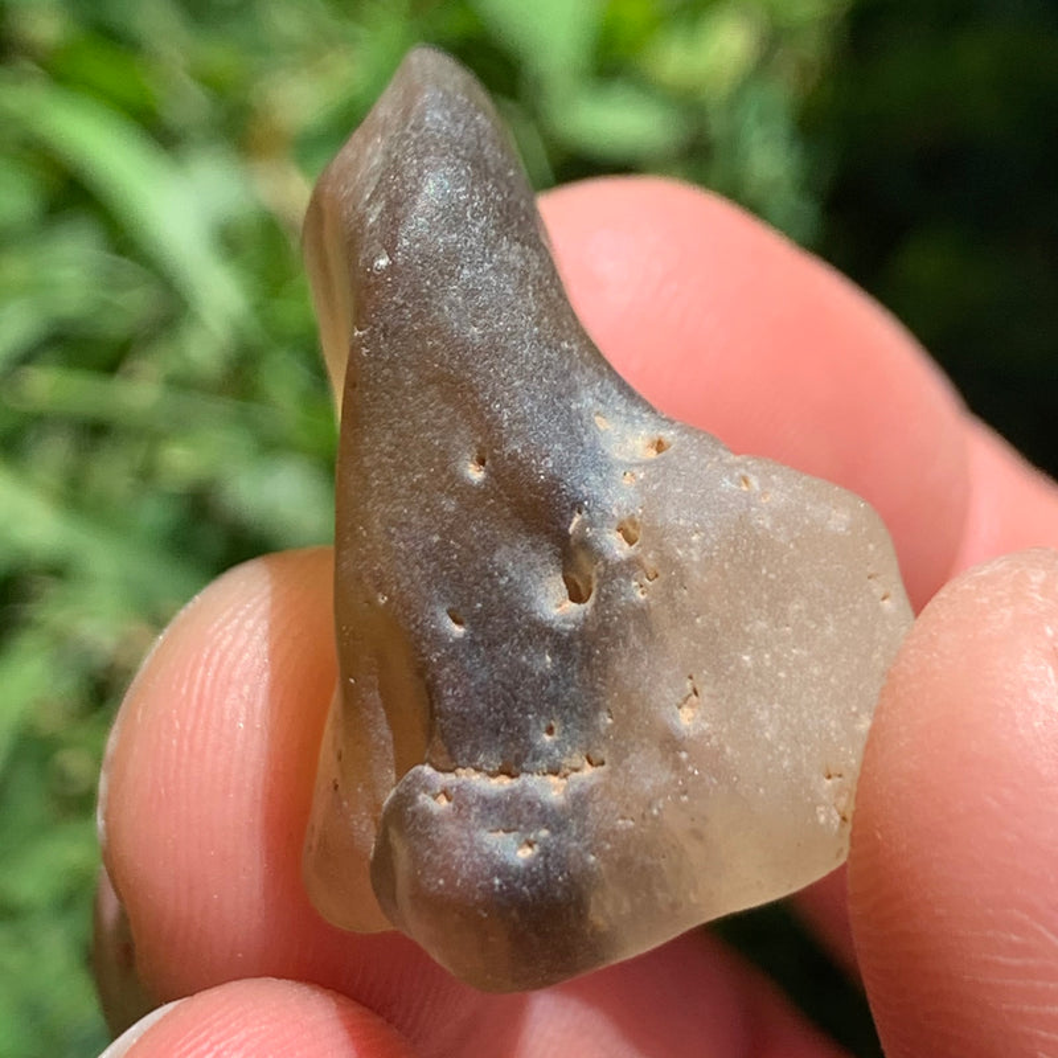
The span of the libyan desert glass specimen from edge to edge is 1.9 cm.
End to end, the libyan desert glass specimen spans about 3.3 cm.
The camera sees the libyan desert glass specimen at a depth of 7.1 cm.
